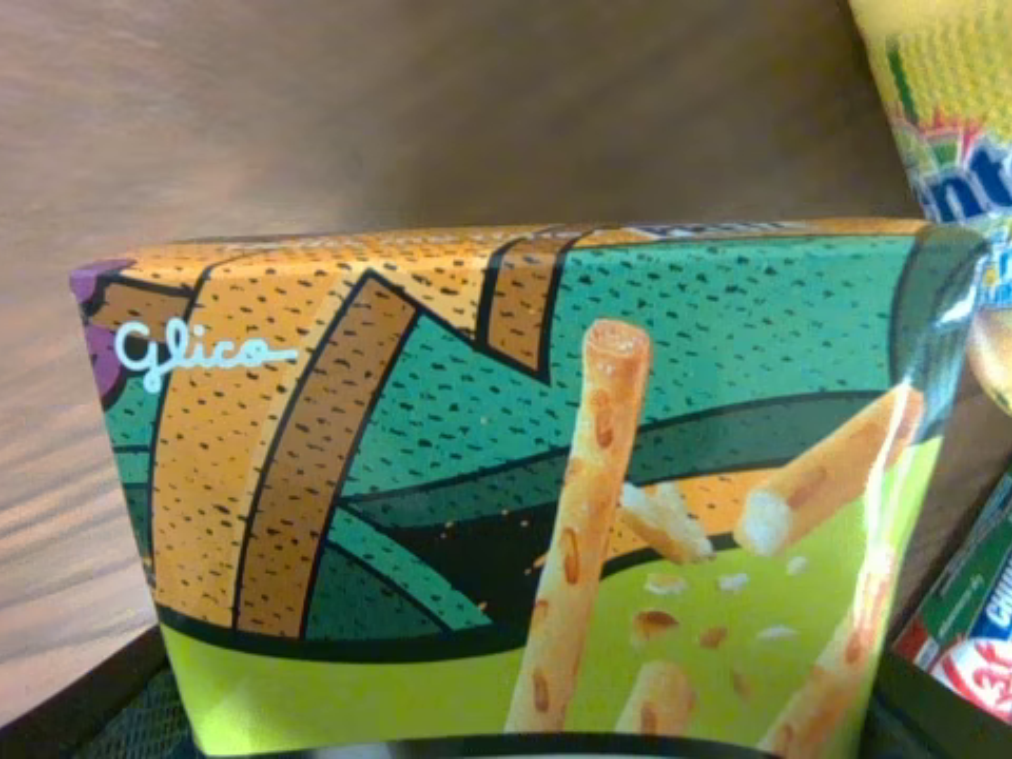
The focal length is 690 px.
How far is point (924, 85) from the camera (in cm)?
10.5
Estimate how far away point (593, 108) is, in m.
0.137
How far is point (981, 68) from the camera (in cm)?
9.7
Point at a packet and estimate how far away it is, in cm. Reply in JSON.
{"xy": [523, 454], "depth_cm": 6.1}
